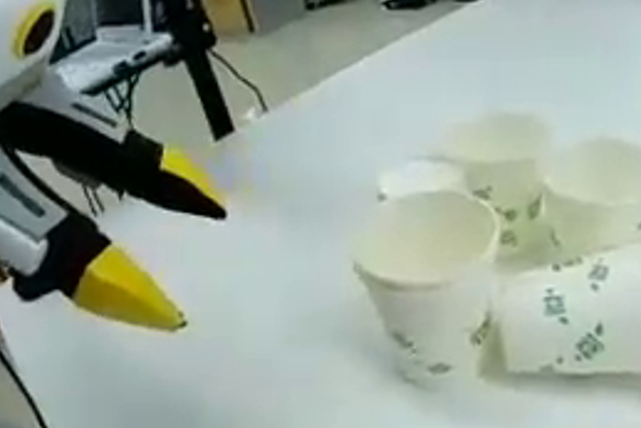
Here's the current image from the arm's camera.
**What's your best estimate of how long the paper cup seen at (424,251) is (inches)?**
Approx. 4 inches.

**distance camera the paper cup seen at (424,251)
Report lengths in inches.**
Approx. 10 inches.

